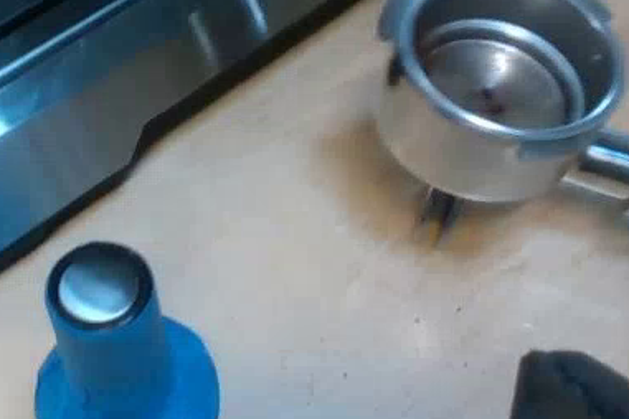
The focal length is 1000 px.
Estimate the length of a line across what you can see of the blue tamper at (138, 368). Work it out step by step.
Physical span ≈ 4.7 cm
Edges: (45, 359), (216, 377)
Apparent span = √((216 − 45)² + (377 − 359)²) = 172 px
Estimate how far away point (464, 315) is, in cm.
29.1
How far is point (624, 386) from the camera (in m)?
0.105
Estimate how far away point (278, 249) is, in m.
0.307
